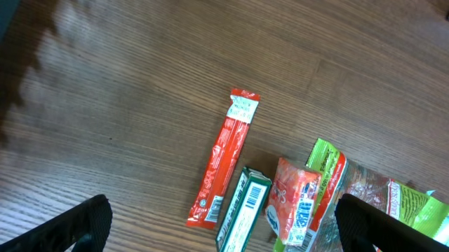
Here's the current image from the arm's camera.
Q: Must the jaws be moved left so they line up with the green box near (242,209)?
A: No.
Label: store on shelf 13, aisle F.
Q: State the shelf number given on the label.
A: The label gives shelf 13.
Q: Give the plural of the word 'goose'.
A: geese
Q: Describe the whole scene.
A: A wood-grain surface is seen from above, mostly bare on the left. A slim red pack, a dark green and white box, a small red packet and some clear and green packaging are grouped toward the lower right. Two dark gripper fingers reach in from the bottom.
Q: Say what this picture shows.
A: Several packaged items lie on a brown wood-grain surface, with dark gripper fingers at the bottom edge.
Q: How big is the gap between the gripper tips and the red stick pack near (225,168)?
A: Approx. 14.6 cm.
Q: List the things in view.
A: red stick pack, green box, red packet, clear and green packaging, gripper fingers, wood-grain surface
